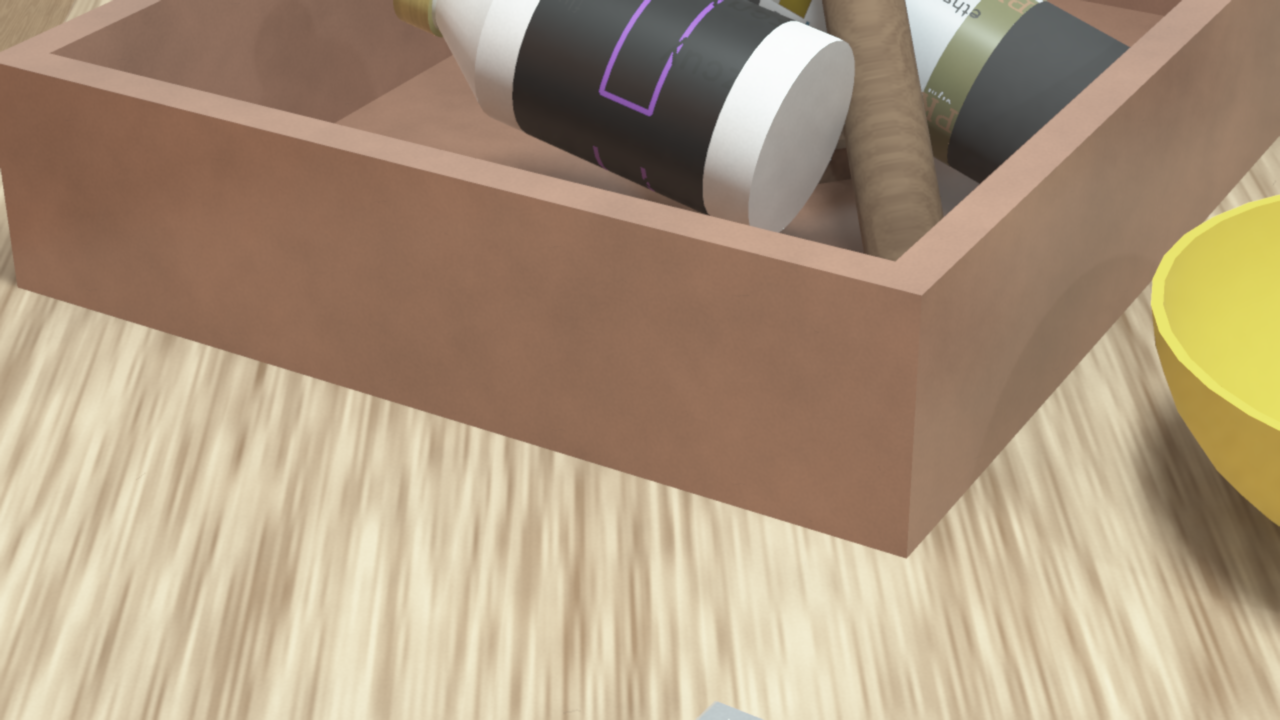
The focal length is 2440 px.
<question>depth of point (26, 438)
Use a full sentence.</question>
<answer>Seen from the camera, point (26, 438) lies at a depth of 67.2 centimeters.</answer>
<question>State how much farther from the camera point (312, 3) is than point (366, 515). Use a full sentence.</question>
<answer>Relative to the camera, point (312, 3) is deeper than point (366, 515) by 18.8 centimeters.</answer>
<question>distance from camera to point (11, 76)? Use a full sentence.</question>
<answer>Point (11, 76) lies at roughly 71.2 centimeters from the camera.</answer>
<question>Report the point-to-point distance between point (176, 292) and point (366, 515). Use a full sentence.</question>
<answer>As the crow flies, point (176, 292) to point (366, 515) is 11.8 centimeters.</answer>
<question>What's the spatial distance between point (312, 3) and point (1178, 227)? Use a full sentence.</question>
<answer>Measured point to point, point (312, 3) and point (1178, 227) are 29.6 centimeters apart.</answer>
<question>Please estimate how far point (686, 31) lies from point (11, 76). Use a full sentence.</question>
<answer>The distance separating point (686, 31) and point (11, 76) is roughly 19.8 centimeters.</answer>
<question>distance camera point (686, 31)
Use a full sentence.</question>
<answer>The distance from the camera to point (686, 31) is 69.0 centimeters.</answer>
